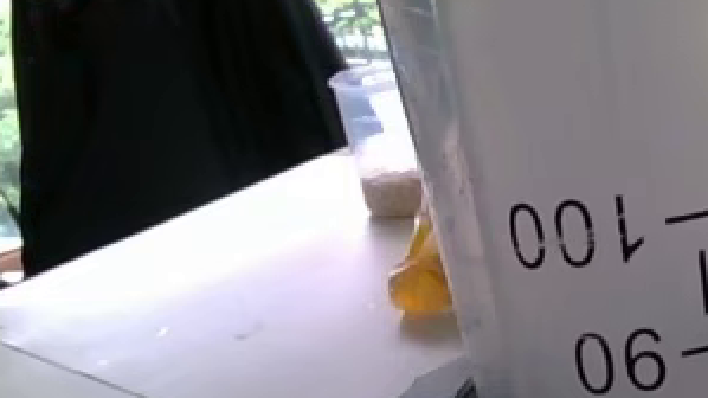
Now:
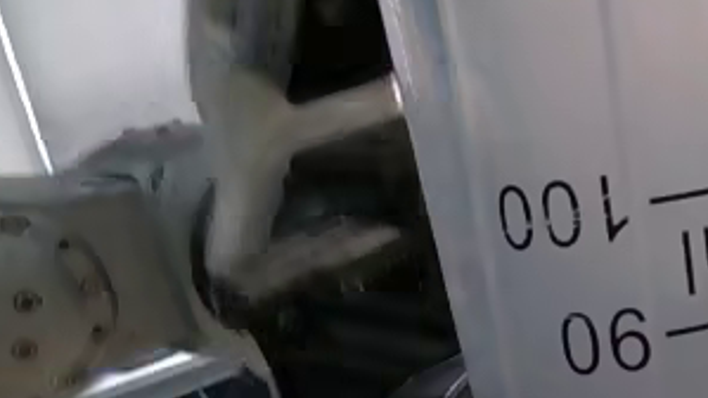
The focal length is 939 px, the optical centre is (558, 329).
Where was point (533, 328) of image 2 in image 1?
moved
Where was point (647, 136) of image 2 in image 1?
moved
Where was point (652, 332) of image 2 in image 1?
moved
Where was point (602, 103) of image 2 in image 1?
moved
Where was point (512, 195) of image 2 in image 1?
moved
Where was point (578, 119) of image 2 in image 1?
moved
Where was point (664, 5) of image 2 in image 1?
moved
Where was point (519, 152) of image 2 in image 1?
moved
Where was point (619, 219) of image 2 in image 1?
moved
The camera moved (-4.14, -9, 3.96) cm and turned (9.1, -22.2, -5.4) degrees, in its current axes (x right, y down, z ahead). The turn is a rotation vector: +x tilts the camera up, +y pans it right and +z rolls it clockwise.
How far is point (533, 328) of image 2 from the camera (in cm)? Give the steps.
Same point in image 1: it moved, so can't triangulate
Depth by eye ≈ 7.1 cm
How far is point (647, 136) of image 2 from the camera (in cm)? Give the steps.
Same point in image 1: it moved, so can't triangulate
Depth by eye ≈ 6.5 cm
